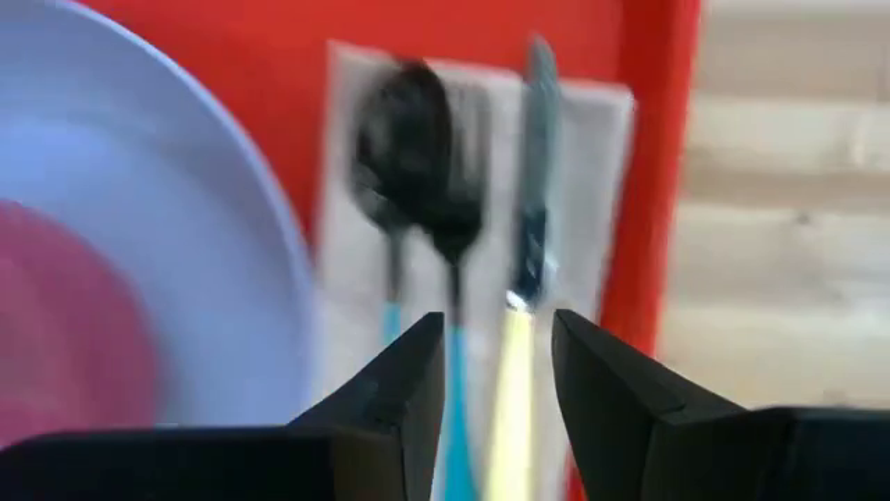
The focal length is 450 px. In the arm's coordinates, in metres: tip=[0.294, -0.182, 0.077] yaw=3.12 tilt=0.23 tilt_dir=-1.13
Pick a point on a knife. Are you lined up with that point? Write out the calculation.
Knife: at (518, 336)
Going straight down, the gripper lands at: (497, 266)
Gap right in the image ≈ 0.009 m
Gap up in the image ≈ -0.029 m
Image right, in the arm's axes = (cos(yaw), sin(yaw)) = (cos(3.12), sin(3.12)) = (-1.000, 0.022)
Image up, in the arm's axes = (-sin(yaw), cos(yaw)) = (-0.022, -1.000)
Move = gap right × image right + gap up × image up = 0.009 × (-1.000, 0.022) + (-0.029) × (-0.022, -1.000) = (-0.008, 0.029) m
Target = tip + move = (0.294, -0.182) + (-0.008, 0.029) = (0.286, -0.153) m
Length of the move = √((-0.008)² + 0.029²) = 0.030 m
Lined up (within 0.02 m)? 0.030 ≥ 0.02, so no
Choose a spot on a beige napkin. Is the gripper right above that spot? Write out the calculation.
Beige napkin: at (598, 105)
Going straight down, the gripper lands at: (497, 266)
Gap right in the image ≈ 0.037 m
Gap up in the image ≈ 0.063 m
Image right, in the arm's axes = (cos(yaw), sin(yaw)) = (cos(3.12), sin(3.12)) = (-1.000, 0.022)
Image up, in the arm's axes = (-sin(yaw), cos(yaw)) = (-0.022, -1.000)
Move = gap right × image right + gap up × image up = 0.037 × (-1.000, 0.022) + 0.063 × (-0.022, -1.000) = (-0.038, -0.062) m
Target = tip + move = (0.294, -0.182) + (-0.038, -0.062) = (0.256, -0.244) m
Length of the move = √((-0.038)² + (-0.062)²) = 0.073 m
Lined up (within 0.02 m)? 0.073 ≥ 0.02, so no
